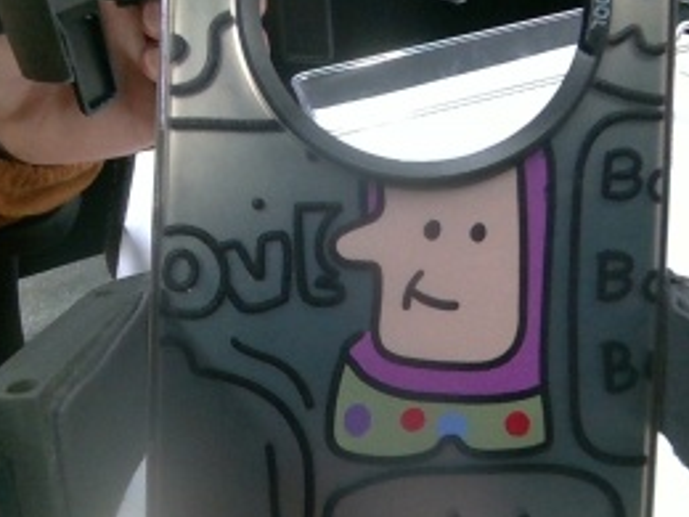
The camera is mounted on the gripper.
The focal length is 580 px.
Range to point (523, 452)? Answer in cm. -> Point (523, 452) sits about 7.4 centimeters away.
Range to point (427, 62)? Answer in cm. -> Point (427, 62) sits about 36.9 centimeters away.
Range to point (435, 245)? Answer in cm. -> Point (435, 245) sits about 7.4 centimeters away.
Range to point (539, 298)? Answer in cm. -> Point (539, 298) sits about 7.4 centimeters away.
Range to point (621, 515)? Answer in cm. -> Point (621, 515) sits about 7.5 centimeters away.
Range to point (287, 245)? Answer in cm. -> Point (287, 245) sits about 7.5 centimeters away.
